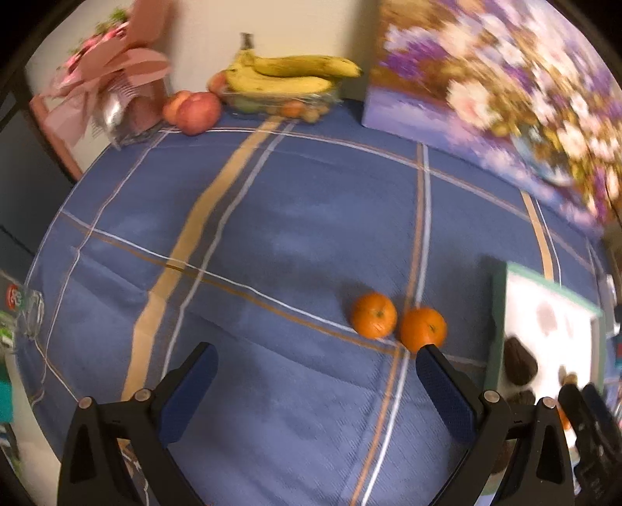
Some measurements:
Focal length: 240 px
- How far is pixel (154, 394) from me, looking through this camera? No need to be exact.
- From the look of it, pixel (154, 394) is 0.06 m from the camera.
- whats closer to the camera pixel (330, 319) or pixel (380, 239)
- The nearer to the camera, of pixel (330, 319) and pixel (380, 239), is pixel (330, 319).
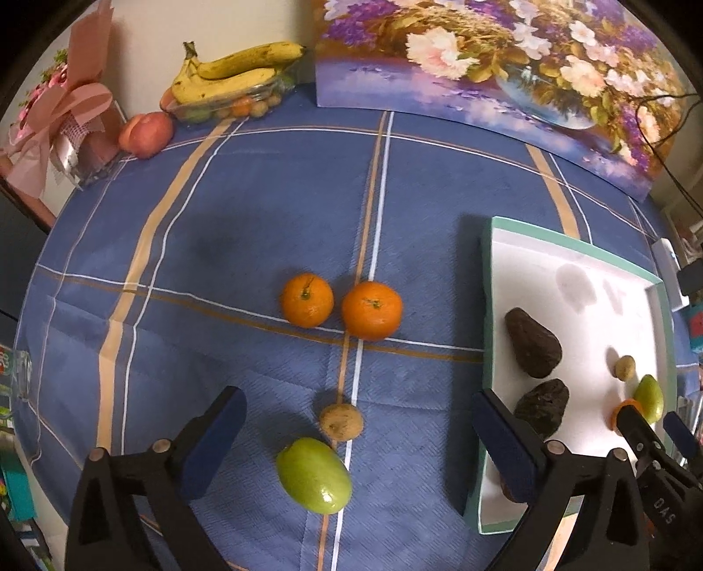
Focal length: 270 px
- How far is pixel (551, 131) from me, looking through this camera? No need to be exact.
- From the look of it, pixel (551, 131) is 0.24 m from the camera.
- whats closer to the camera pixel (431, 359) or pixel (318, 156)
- The nearer to the camera, of pixel (431, 359) and pixel (318, 156), is pixel (431, 359).
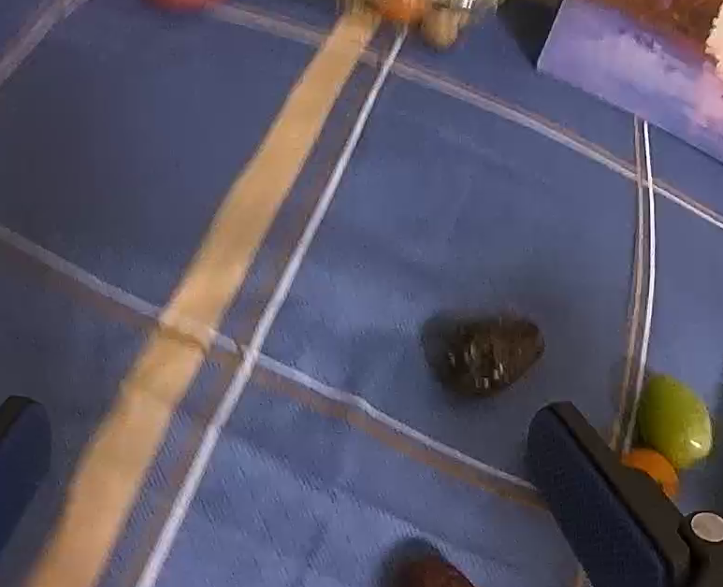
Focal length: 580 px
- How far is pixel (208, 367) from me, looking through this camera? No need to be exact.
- From the look of it, pixel (208, 367) is 0.25 m from the camera.
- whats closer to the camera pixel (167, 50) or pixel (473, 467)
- The nearer to the camera, of pixel (167, 50) and pixel (473, 467), is pixel (473, 467).
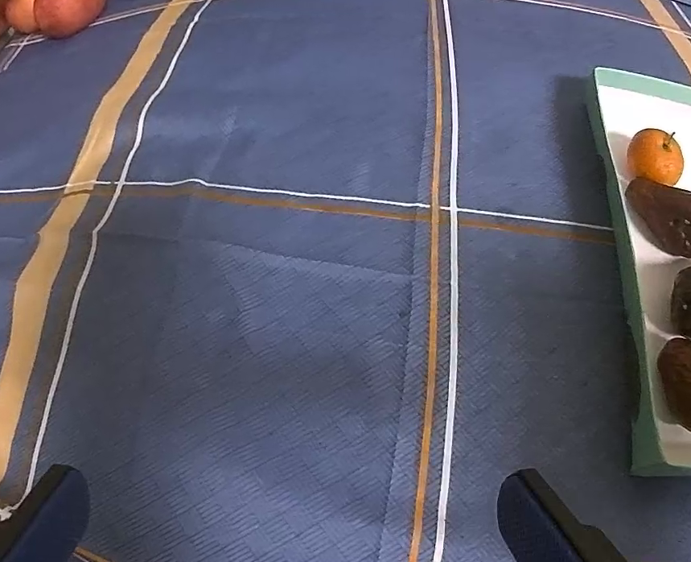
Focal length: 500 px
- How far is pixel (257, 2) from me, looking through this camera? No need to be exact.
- From the look of it, pixel (257, 2) is 0.36 m from the camera.
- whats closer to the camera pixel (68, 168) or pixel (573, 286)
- The nearer to the camera, of pixel (68, 168) and pixel (573, 286), is pixel (573, 286).
